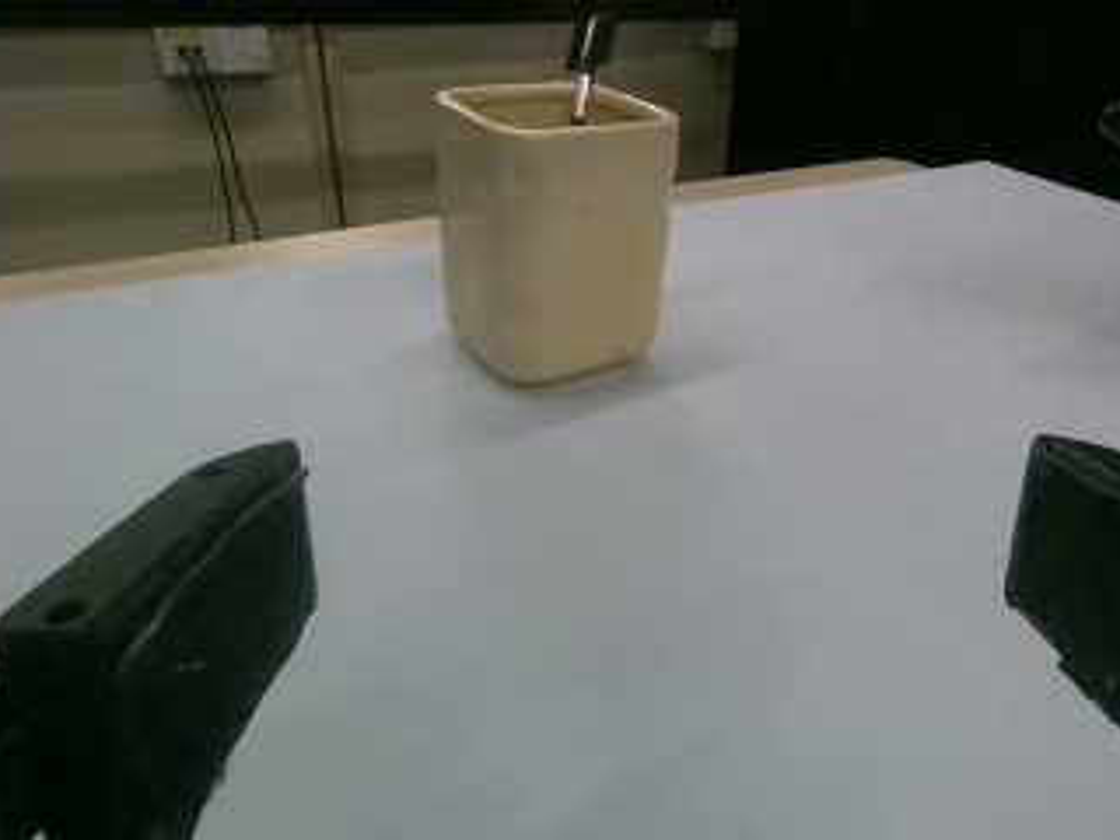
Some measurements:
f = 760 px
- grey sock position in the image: can't see any grey sock
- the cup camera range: 11.2 inches
